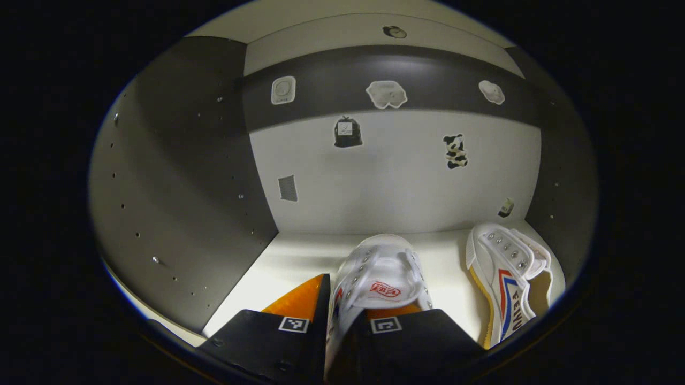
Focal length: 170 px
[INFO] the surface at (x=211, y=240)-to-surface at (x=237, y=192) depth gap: 2.2 in
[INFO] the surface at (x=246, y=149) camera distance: 8.7 in
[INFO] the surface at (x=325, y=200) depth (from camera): 9.9 in
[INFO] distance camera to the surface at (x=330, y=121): 7.6 in
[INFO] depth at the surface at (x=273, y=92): 7.2 in
